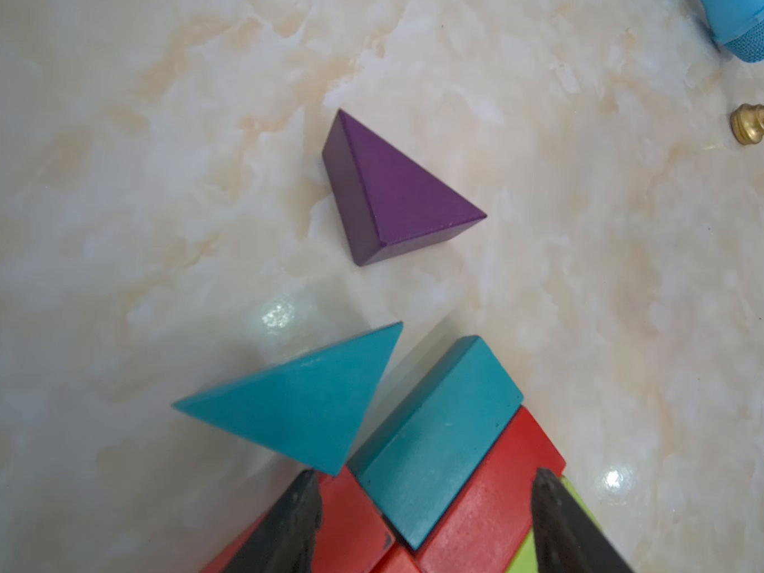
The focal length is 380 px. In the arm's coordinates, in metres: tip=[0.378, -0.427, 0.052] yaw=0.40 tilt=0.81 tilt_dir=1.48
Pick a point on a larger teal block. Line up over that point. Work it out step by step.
Larger teal block: at (412, 465)
Where the gripper would land: (396, 471)
Offset right in the picture ≈ 0.006 m
Offset up in the picture ≈ 0.001 m
Picture right, in the arm's axes = (cos(yaw), sin(yaw)) = (cos(0.40), sin(0.40)) = (0.921, 0.389)
Picture up, in the arm's axes = (-sin(yaw), cos(yaw)) = (-0.389, 0.921)
Move = offset right × picture right + offset up × picture up = 0.006 × (0.921, 0.389) + 0.001 × (-0.389, 0.921) = (0.005, 0.003) m
Goal = tip + move = (0.378, -0.427) + (0.005, 0.003) = (0.383, -0.424) m
Length of the move = √(0.005² + 0.003²) = 0.006 m
Lined up to begin with (within 0.02 m)? 0.006 < 0.02, so yes
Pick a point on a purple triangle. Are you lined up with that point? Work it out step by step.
Purple triangle: at (401, 210)
Where the gripper would land: (396, 471)
Offset right in the picture ≈ -0.006 m
Offset up in the picture ≈ 0.072 m
Picture right, in the arm's axes = (cos(yaw), sin(yaw)) = (cos(0.40), sin(0.40)) = (0.921, 0.389)
Picture up, in the arm's axes = (-sin(yaw), cos(yaw)) = (-0.389, 0.921)
Move = offset right × picture right + offset up × picture up = -0.006 × (0.921, 0.389) + 0.072 × (-0.389, 0.921) = (-0.034, 0.064) m
Goal = tip + move = (0.378, -0.427) + (-0.034, 0.064) = (0.344, -0.363) m
Length of the move = √((-0.034)² + 0.064²) = 0.072 m
Lined up (within 0.02 m)? 0.072 ≥ 0.02, so no
